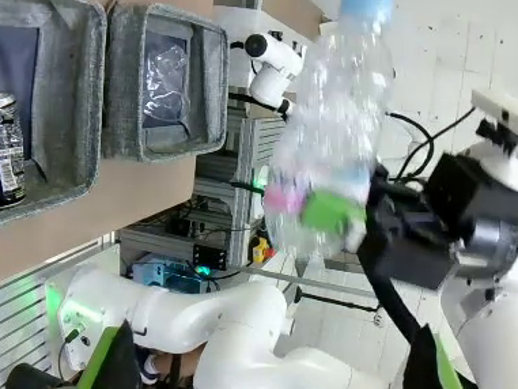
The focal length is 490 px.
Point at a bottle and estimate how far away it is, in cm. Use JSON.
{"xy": [321, 167], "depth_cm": 28.5}
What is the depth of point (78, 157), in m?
0.555
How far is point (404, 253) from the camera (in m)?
0.287
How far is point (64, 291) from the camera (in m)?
0.860
